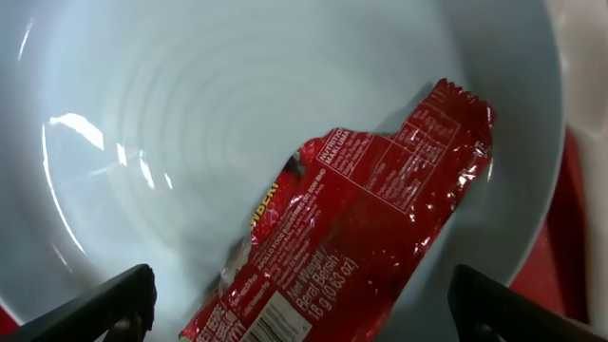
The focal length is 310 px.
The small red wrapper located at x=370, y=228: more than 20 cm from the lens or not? no
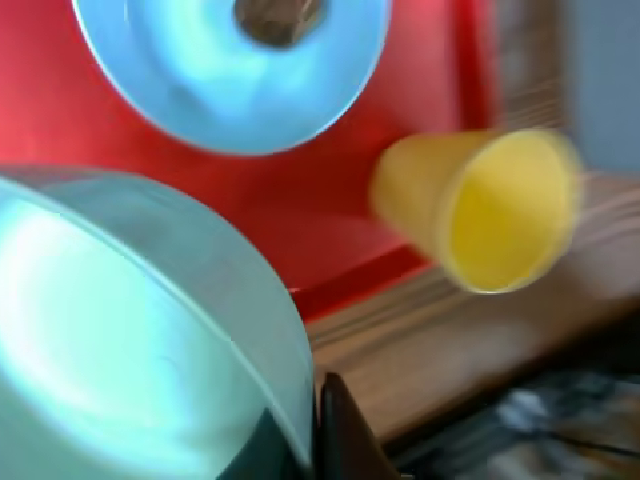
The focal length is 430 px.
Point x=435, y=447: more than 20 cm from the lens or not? yes
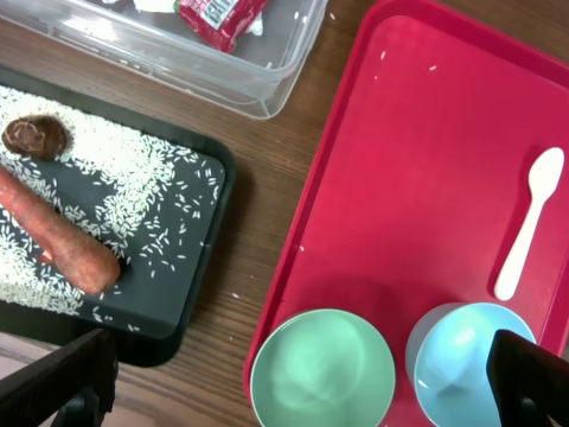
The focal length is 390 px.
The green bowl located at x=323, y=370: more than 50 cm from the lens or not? no
